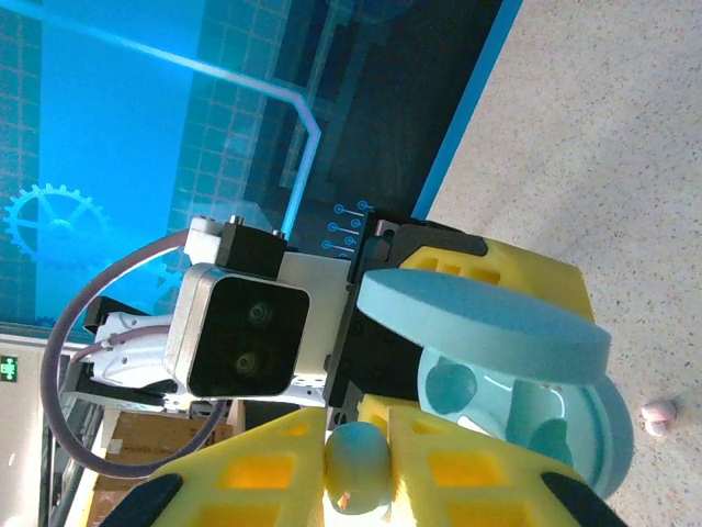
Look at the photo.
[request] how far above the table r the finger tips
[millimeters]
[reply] 300 mm
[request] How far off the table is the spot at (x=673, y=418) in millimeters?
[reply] 0 mm
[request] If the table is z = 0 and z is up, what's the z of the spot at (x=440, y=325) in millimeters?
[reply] 294 mm
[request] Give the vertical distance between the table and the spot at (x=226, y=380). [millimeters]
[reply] 323 mm
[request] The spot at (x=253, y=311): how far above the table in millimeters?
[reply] 319 mm
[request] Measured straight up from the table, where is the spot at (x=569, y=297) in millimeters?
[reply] 241 mm
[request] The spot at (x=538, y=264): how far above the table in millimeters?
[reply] 249 mm
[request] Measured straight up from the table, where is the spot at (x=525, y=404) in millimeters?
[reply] 260 mm
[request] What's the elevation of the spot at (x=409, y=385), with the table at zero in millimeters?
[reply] 250 mm
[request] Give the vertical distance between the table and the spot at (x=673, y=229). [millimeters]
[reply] 0 mm
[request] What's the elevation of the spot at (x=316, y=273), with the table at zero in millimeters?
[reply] 293 mm
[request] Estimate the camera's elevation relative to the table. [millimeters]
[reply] 338 mm
